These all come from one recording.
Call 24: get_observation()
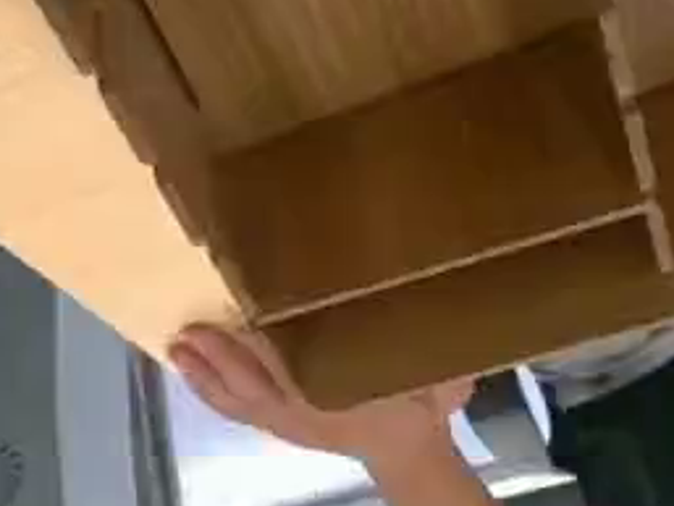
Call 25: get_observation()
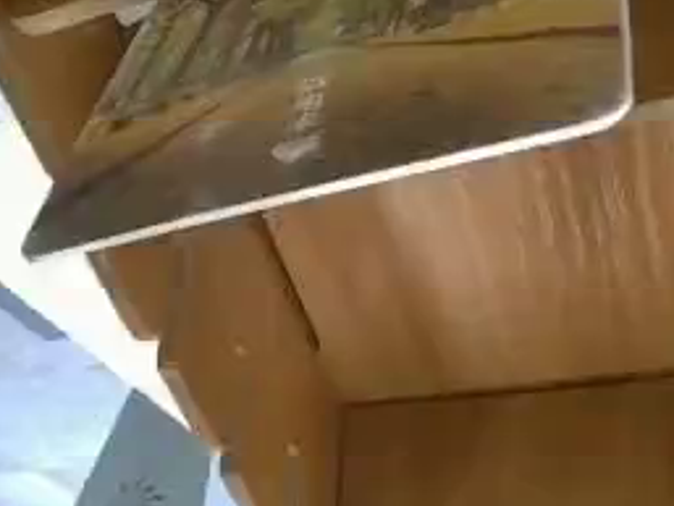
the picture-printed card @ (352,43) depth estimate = 113 mm.
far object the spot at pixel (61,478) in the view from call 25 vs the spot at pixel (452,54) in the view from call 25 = The spot at pixel (61,478) in the view from call 25.
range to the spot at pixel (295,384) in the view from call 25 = 227 mm.
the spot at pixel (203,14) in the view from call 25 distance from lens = 133 mm.
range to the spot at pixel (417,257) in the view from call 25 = 221 mm.
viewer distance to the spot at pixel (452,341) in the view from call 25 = 233 mm.
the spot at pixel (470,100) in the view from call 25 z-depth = 97 mm.
